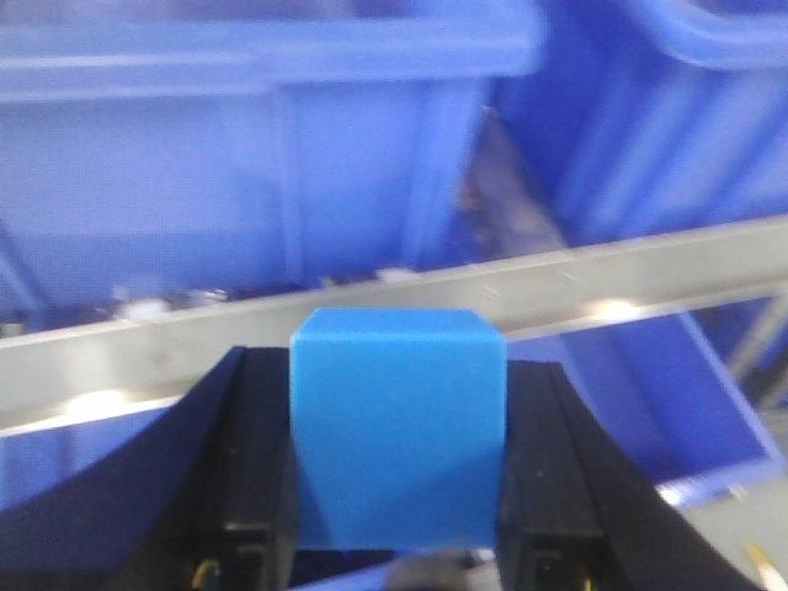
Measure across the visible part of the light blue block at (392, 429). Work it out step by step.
True span ≈ 3.2 cm
Edge pixels: (293, 429), (504, 429)
Apparent span = 504 − 293 = 211 px
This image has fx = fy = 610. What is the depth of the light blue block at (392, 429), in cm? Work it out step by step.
Distance from the camera = focal length × true span / apparent span = 610 × 3.2 / 211 = 9.3 cm
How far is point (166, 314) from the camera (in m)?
0.35
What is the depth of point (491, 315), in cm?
39.3
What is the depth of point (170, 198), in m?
0.30
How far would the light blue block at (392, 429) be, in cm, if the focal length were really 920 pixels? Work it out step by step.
Distance from the camera = focal length × true span / apparent span = 920 × 3.2 / 211 = 14.0 cm
